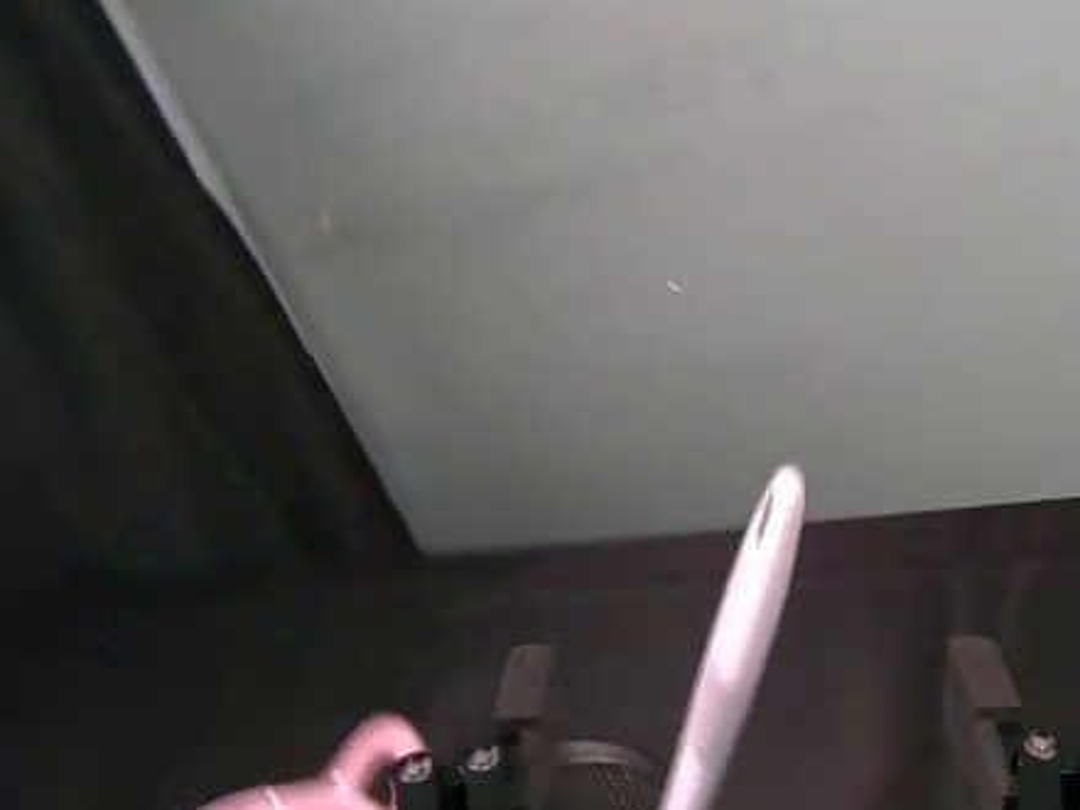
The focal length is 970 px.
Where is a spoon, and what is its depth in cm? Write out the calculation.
Position in the image: (742, 607)
Edge pixels: (698, 670), (754, 689)
Size in the image = sqrt((754 - 698)^2 + (689 - 670)^2) = 59 px
True size ≈ 1.2 cm
Depth = focal length * true size / size in the image = 970 * 1.2 / 59 = 19.7 cm
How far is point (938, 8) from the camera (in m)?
0.656
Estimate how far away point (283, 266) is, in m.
0.964
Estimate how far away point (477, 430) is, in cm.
97.3
